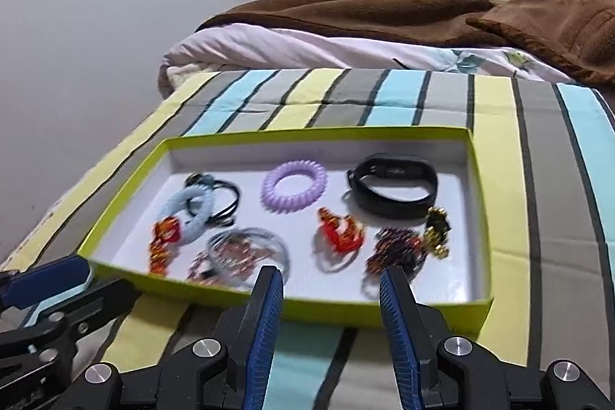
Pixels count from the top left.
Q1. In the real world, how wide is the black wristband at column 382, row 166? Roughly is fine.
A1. Around 0.07 m.

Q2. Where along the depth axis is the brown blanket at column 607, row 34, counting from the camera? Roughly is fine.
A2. Around 0.42 m.

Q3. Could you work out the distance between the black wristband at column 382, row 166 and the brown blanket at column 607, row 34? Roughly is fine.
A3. Around 0.48 m.

